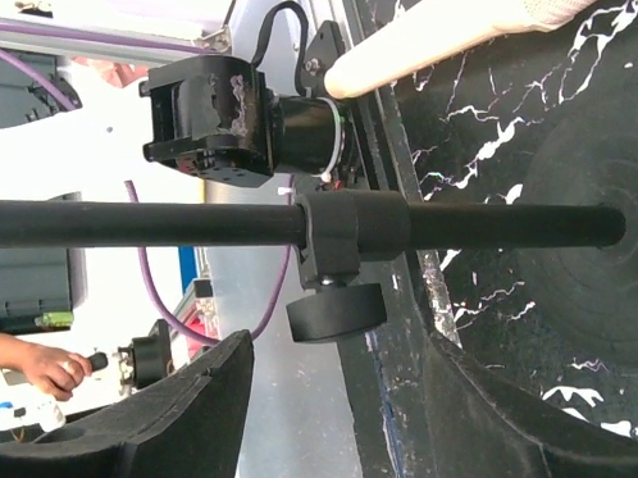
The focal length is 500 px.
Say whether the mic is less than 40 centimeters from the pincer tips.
yes
